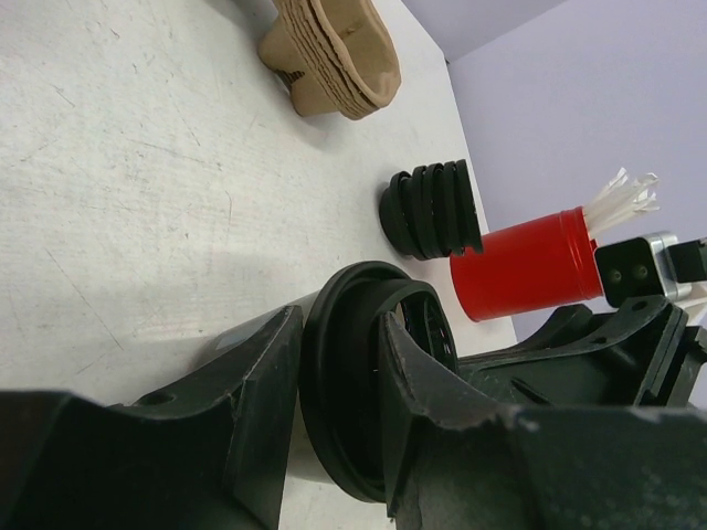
From the viewpoint of this photo, the spot at [231, 75] is 28.3 centimetres away.
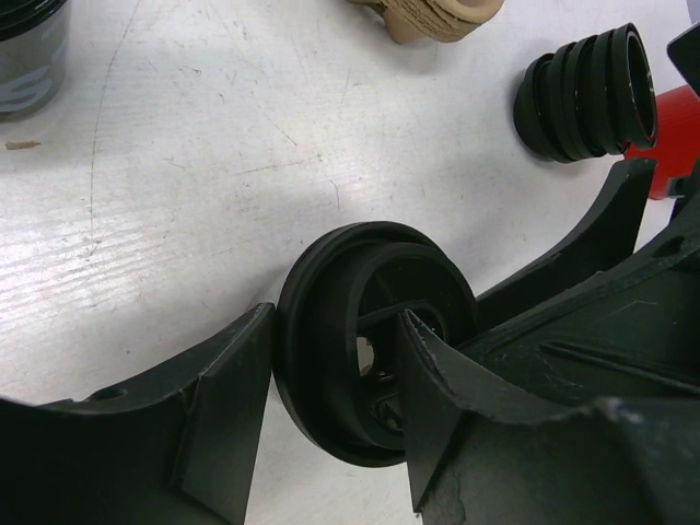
From the viewpoint of this photo, the spot at [463, 179] is 31.5 centimetres away.
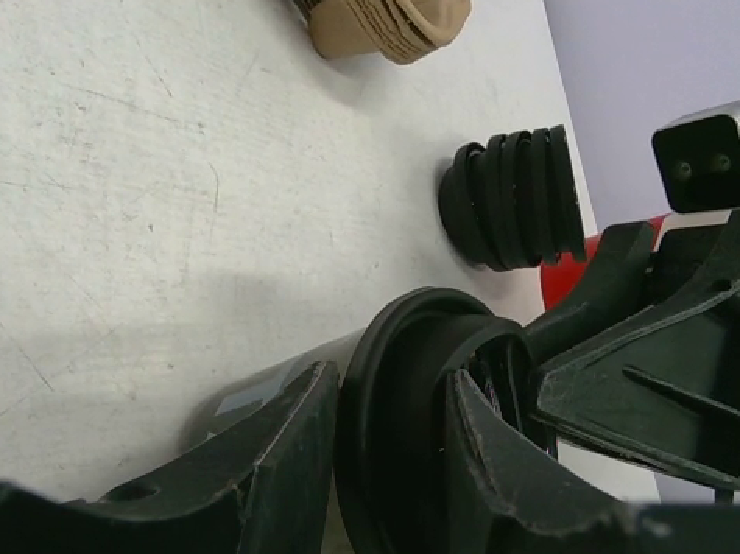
From the viewpoint of this photo, the spot at [72, 226] is 19.9 centimetres away.
